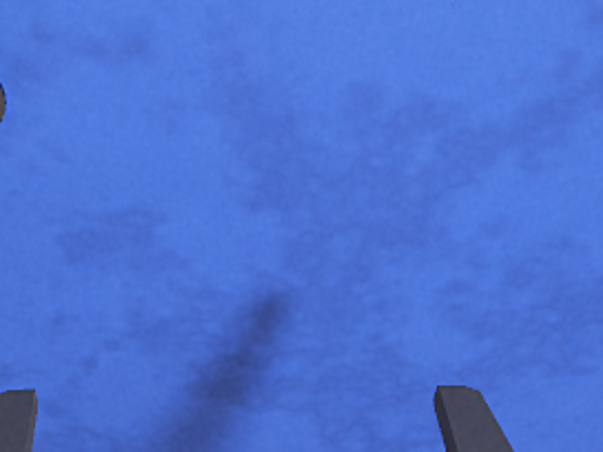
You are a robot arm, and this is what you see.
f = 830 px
What distance is there between pixel [262, 204] and pixel [593, 224]? (in cm) No need to be exact.
=> I get 8cm.
Camera distance of pixel [484, 335]? (in cm) No need to be exact.
=> Estimated at 24cm.
Which is closer to where the photo was taken from, pixel [417, 435] or pixel [491, 74]?
=> Pixel [491, 74], by the look of it.
What distance separates pixel [87, 260] from pixel [491, 74]? (in cm) No need to be exact.
=> Roughly 11cm.
Depth to pixel [593, 224], please. (in cm) No need to be exact.
=> The depth is 21cm.
Compute the depth of pixel [262, 204] in camera coordinates. (in cm) No need to be exact.
=> Somewhere near 20cm.
